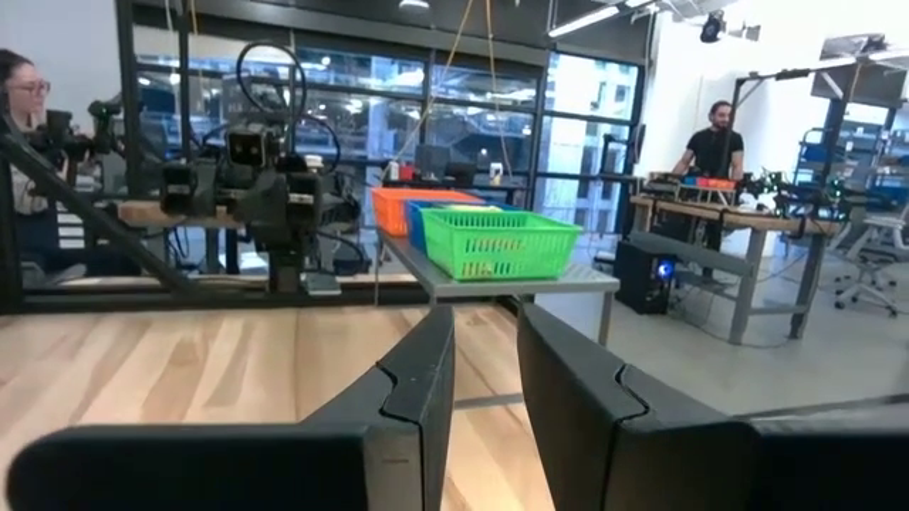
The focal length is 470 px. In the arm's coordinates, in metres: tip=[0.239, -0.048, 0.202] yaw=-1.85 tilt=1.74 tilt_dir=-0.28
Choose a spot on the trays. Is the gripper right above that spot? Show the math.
Trays: at (497, 242)
Going straight down, the gripper lands: below the picture
Offset right in the picture ≈ 0.039 m
Offset up in the picture ≈ 0.350 m
Picture right, in the arm's axes = (cos(yaw), sin(yaw)) = (cos(-1.85), sin(-1.85)) = (-0.276, -0.961)
Picture up, in the arm's axes = (-sin(yaw), cos(yaw)) = (0.961, -0.276)
Move = offset right * picture right + offset up * picture up = 0.039 * (-0.276, -0.961) + 0.350 * (0.961, -0.276) = (0.326, -0.134) m
New position = tip + move = (0.239, -0.048) + (0.326, -0.134) = (0.565, -0.182) m
Length of the move = sqrt(0.326^2 + (-0.134)^2) = 0.352 m
Lined up (within 0.02 m)? 0.352 >= 0.02, so no
